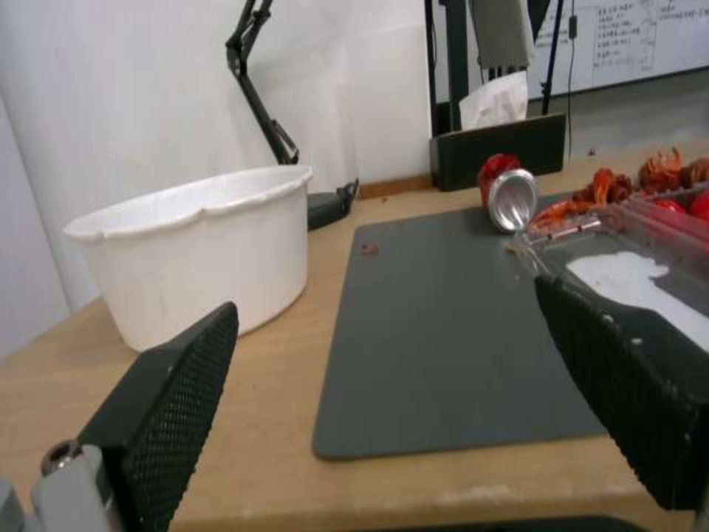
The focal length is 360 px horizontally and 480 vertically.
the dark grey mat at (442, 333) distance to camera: 26.6cm
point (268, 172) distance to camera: 45.6cm
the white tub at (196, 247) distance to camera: 27.7cm
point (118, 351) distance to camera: 34.4cm
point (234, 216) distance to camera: 28.2cm
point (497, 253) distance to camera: 37.2cm
